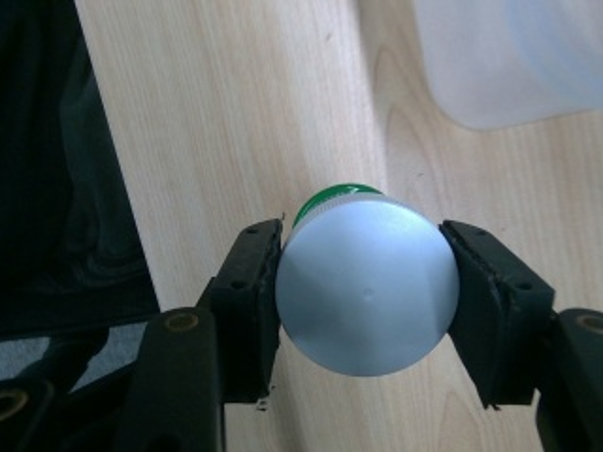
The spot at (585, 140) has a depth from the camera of 192 millimetres.
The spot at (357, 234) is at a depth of 84 millimetres.
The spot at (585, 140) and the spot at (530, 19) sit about 129 millimetres from each other.
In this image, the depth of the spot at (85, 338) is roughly 449 millimetres.
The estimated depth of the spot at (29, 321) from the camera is 381 millimetres.
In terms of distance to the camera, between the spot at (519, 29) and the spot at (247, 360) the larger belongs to the spot at (519, 29).
